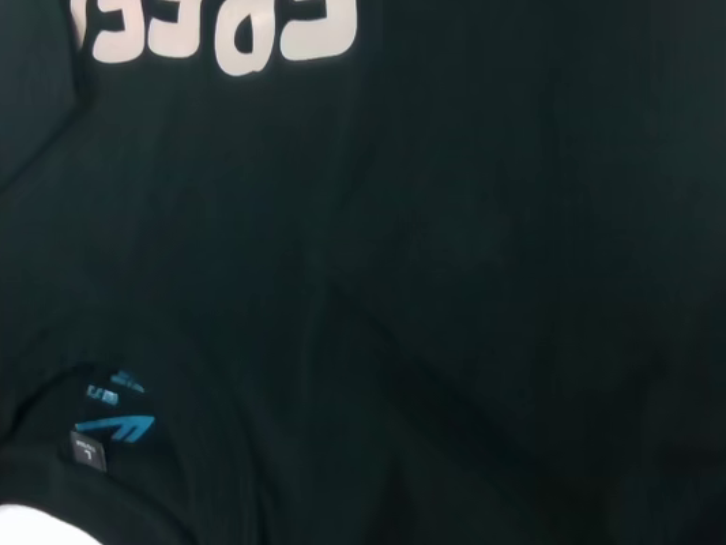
Input: The shirt located at (497, 308) — depth? Roughly is fine.
Output: ~22 cm.
Input: Depth estimate for the spot at pixel (32, 60), please. Roughly is fine.
Output: ~40 cm.
Input: Depth estimate for the spot at pixel (425, 307), please. Roughly is fine.
Output: ~24 cm.
